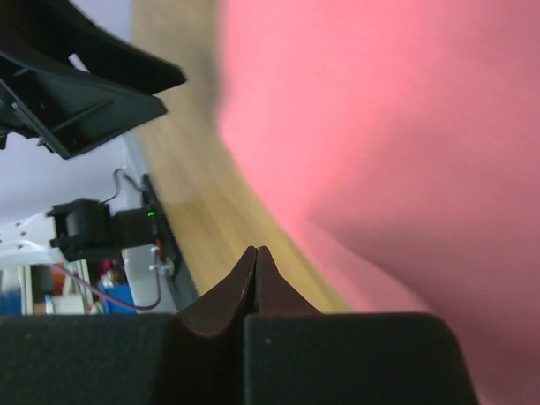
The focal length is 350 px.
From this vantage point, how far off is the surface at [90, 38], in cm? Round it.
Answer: 26
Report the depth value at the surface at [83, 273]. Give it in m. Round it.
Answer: 2.09
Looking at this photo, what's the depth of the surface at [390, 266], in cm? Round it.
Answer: 17
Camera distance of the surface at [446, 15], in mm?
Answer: 127
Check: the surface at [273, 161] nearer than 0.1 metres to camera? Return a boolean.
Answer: false
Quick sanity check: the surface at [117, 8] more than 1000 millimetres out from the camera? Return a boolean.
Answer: false
